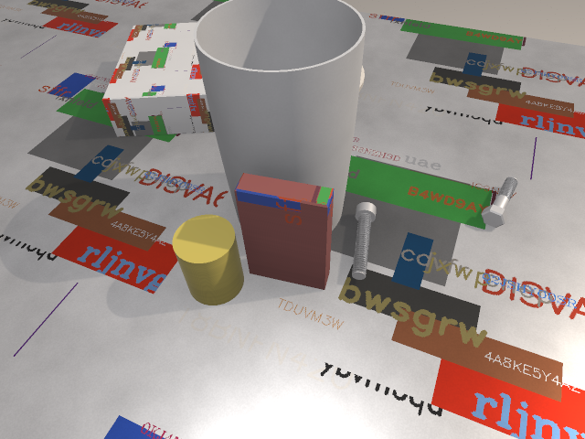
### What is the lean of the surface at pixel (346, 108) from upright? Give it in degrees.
1

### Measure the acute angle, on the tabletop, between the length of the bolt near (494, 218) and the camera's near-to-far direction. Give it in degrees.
36

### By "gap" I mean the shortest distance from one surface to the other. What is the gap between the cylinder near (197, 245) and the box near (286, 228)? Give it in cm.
0.4

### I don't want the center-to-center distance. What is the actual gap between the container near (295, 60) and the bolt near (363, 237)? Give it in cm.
0.8

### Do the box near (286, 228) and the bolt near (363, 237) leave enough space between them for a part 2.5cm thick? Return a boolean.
false

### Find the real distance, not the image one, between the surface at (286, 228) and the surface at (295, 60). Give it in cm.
10.2

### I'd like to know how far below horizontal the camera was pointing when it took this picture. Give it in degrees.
49

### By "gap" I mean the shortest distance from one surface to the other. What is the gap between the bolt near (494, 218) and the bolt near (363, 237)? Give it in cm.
6.3

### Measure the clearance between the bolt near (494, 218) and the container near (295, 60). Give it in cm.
8.4

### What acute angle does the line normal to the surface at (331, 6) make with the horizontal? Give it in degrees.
0

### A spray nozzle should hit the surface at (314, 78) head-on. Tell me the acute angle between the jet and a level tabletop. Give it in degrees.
0

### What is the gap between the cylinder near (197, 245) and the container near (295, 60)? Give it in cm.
1.9

